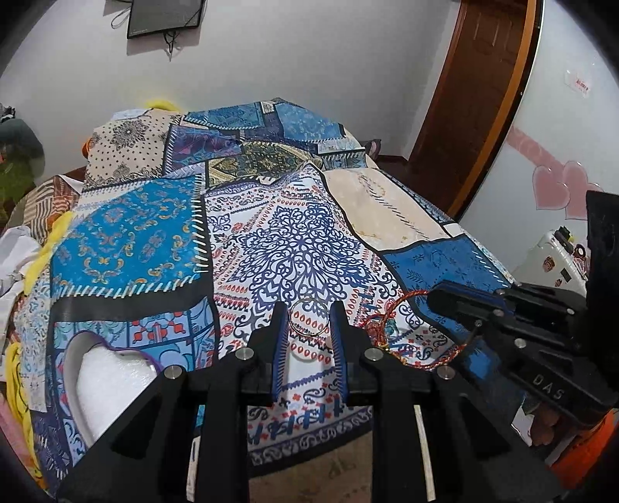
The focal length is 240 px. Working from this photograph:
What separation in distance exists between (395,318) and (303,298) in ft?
0.261

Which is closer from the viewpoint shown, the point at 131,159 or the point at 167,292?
the point at 167,292

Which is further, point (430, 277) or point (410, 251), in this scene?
point (410, 251)

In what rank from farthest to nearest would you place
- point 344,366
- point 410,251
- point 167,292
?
point 410,251 > point 167,292 > point 344,366

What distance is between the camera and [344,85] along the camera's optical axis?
1.375 m

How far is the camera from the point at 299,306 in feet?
0.580

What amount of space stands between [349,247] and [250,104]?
29.20 inches

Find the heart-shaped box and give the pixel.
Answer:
[112,379]

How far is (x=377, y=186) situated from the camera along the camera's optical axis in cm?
39.6

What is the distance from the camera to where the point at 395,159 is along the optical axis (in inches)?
83.41

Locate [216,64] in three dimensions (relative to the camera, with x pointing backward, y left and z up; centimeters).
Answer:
(-95.2, 52.8, 103.9)

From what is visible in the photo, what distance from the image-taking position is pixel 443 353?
148mm

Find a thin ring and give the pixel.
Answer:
(308, 317)

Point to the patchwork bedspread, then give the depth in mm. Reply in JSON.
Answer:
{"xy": [302, 240], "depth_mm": 216}

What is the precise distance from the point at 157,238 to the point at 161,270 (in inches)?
1.71

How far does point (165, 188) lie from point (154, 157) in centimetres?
19.7

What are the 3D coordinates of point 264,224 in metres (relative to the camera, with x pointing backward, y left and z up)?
(-0.254, 0.049, 0.027)

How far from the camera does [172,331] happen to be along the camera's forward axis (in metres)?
0.175

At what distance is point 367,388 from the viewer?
2.60 inches

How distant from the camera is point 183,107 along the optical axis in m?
1.060
